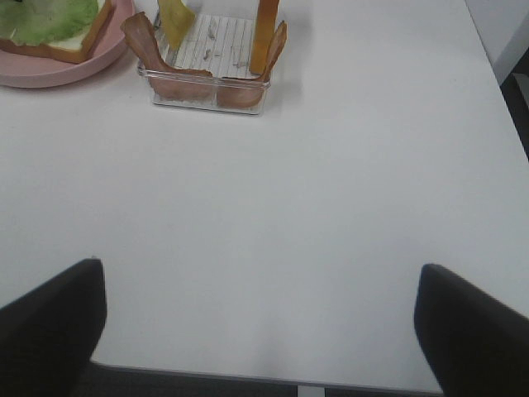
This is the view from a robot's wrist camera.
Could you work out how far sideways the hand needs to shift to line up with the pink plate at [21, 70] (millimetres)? 253 to the left
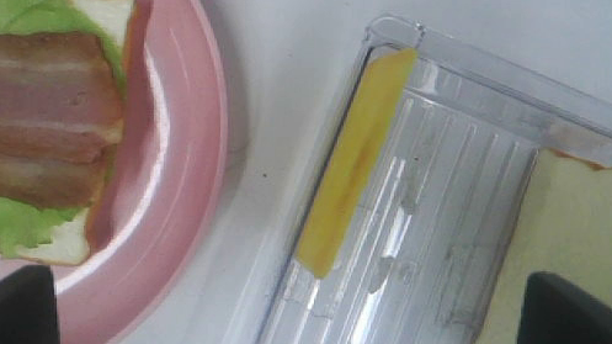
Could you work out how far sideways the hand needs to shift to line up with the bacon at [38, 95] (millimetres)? 93 to the left
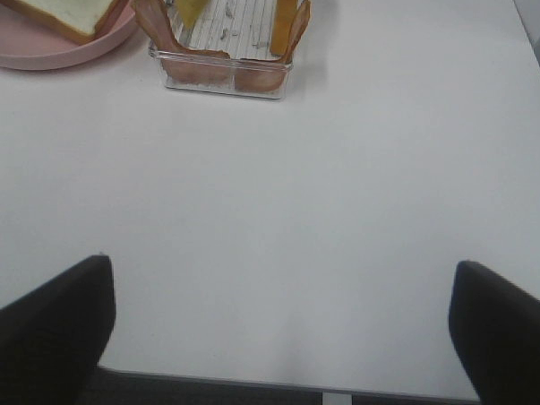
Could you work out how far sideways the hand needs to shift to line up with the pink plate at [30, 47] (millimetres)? 247 to the left
